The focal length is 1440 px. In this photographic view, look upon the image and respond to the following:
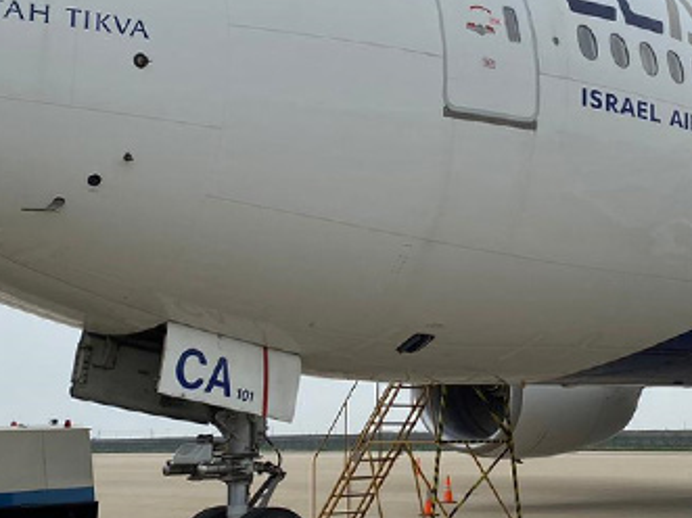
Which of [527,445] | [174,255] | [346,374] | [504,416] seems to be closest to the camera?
[174,255]

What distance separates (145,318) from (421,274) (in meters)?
1.55

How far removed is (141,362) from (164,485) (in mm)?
20355

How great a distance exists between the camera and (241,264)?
7593 millimetres

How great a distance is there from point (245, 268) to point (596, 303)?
2.65m

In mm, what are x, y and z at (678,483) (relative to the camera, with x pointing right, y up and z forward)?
(5922, -4013, 25209)

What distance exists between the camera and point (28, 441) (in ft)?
33.1

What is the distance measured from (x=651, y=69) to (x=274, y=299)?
3109 millimetres

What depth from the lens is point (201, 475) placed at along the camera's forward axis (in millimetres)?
8456

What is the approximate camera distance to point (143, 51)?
7117 mm

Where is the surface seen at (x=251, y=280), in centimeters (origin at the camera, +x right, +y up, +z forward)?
(-50, -12, 771)

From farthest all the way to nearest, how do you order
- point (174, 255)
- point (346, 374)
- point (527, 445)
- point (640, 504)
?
point (640, 504)
point (527, 445)
point (346, 374)
point (174, 255)

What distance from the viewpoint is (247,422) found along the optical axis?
8.51m

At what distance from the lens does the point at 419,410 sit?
12.8 metres

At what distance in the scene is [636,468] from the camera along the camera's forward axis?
3330 cm

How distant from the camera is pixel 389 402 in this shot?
13.2 m

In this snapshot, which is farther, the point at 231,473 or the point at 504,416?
the point at 504,416

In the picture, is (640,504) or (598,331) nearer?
(598,331)

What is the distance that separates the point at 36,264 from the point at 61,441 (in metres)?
3.20

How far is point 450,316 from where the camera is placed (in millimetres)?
8599

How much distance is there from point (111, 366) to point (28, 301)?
939 millimetres

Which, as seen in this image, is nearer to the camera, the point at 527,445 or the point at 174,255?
the point at 174,255

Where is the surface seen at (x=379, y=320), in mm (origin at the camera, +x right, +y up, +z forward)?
(197, -360, 8394)
